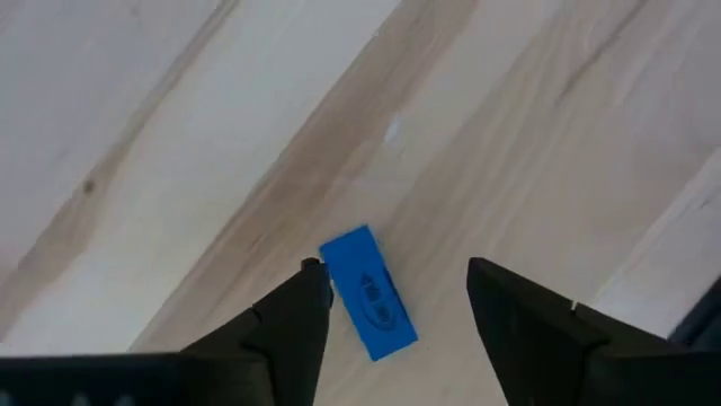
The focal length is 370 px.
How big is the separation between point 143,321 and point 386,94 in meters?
0.125

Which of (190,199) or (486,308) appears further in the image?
(190,199)

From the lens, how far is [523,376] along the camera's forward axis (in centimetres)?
7.6

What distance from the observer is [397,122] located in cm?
13.8

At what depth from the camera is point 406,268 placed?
147 mm

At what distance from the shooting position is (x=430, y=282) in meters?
0.149

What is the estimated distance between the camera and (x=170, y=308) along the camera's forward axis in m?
0.136

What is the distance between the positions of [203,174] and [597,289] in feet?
0.562

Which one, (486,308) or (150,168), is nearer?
(486,308)

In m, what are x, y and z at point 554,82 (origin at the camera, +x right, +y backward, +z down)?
(0.076, -0.144, -0.049)

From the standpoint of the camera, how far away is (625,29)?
0.145m

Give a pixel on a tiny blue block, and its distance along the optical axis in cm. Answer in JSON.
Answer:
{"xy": [368, 290], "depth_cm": 13.7}

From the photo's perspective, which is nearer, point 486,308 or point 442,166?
point 486,308

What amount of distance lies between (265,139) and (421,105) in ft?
0.196

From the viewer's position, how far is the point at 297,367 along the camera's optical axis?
0.072 m

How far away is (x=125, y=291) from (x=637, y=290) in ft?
0.702

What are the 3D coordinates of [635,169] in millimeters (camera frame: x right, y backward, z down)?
(117, -154, -16)

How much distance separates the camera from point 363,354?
0.150 metres
